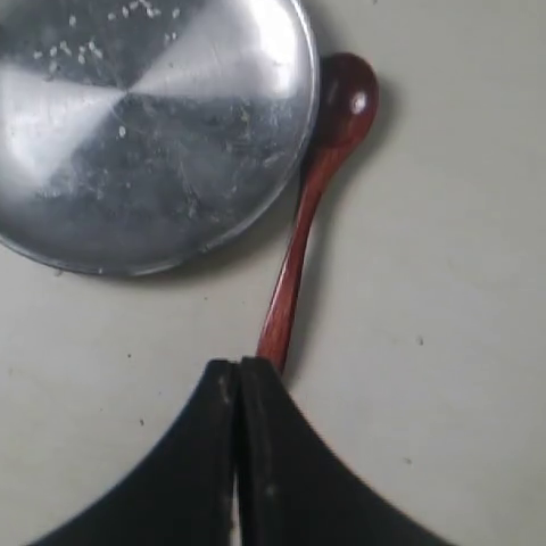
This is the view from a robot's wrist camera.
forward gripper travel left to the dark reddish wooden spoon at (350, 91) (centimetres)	18.9
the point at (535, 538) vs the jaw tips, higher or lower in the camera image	lower
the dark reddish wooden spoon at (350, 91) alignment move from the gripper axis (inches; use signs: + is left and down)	(-2.2, -1.9)
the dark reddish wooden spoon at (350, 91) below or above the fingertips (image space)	above
